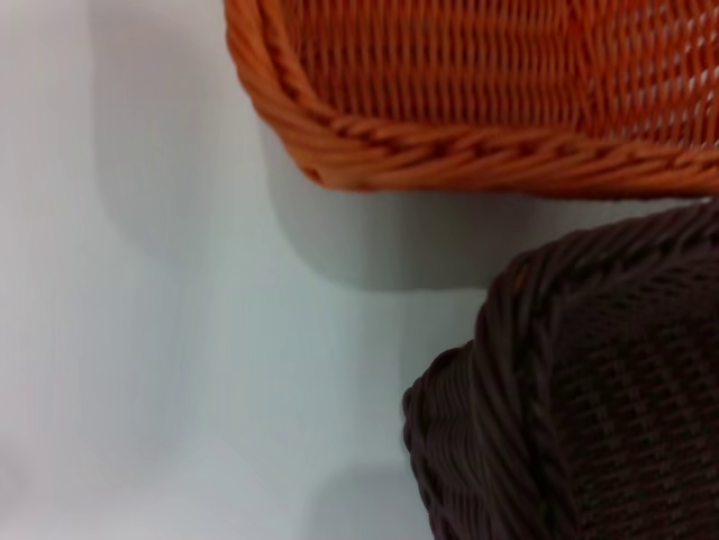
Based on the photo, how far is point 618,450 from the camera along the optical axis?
0.906 feet

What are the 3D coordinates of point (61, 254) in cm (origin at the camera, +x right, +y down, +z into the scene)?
(-10.3, -0.6, 23.1)

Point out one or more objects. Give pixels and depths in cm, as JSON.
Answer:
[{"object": "brown basket", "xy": [583, 393], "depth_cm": 27.6}, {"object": "orange basket", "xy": [472, 146], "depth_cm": 17.7}]

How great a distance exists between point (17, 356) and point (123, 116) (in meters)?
0.090

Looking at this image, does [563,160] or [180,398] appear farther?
[180,398]

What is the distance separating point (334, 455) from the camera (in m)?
0.247

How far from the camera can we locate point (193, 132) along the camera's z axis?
25.3 centimetres

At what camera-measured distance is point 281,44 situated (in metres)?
0.166

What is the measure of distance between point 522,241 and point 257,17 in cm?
16.0

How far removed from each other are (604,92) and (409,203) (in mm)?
96

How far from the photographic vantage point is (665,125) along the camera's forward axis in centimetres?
26.9

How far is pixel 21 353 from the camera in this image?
0.727ft

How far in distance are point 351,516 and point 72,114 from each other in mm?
173

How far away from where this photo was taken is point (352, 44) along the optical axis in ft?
0.863

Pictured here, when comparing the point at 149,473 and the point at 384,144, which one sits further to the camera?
the point at 149,473

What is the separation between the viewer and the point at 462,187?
7.03 inches

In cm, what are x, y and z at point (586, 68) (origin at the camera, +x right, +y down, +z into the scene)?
(9.4, -8.7, 29.2)

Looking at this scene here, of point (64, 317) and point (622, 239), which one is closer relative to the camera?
point (622, 239)
